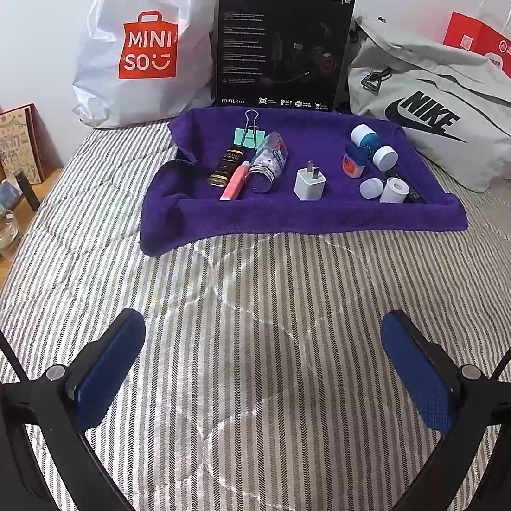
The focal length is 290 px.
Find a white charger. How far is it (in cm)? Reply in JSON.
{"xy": [309, 181], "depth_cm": 30.1}
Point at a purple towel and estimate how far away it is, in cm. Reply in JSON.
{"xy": [183, 210], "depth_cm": 26.1}
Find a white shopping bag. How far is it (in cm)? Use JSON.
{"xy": [145, 64], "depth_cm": 32.8}
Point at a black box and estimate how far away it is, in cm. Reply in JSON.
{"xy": [281, 35], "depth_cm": 37.0}
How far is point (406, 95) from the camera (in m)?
0.378
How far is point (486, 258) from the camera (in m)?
0.288
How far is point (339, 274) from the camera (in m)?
0.264
